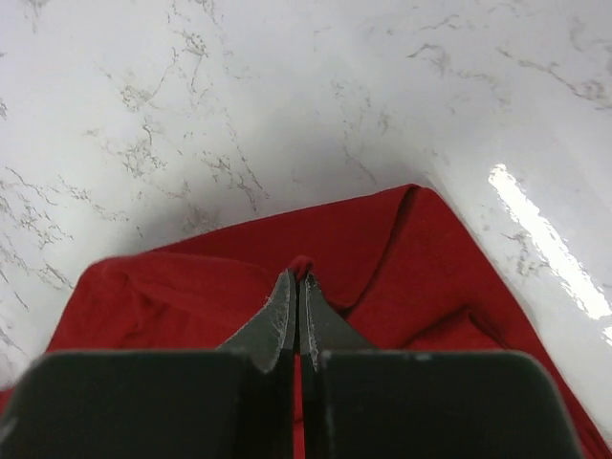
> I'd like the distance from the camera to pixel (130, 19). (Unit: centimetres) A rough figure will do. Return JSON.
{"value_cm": 26}
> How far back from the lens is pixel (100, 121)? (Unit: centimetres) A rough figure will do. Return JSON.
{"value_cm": 29}
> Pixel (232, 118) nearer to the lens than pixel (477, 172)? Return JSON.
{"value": false}
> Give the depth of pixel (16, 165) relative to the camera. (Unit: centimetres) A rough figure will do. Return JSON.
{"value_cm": 34}
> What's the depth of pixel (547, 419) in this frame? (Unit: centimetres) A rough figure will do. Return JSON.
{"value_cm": 3}
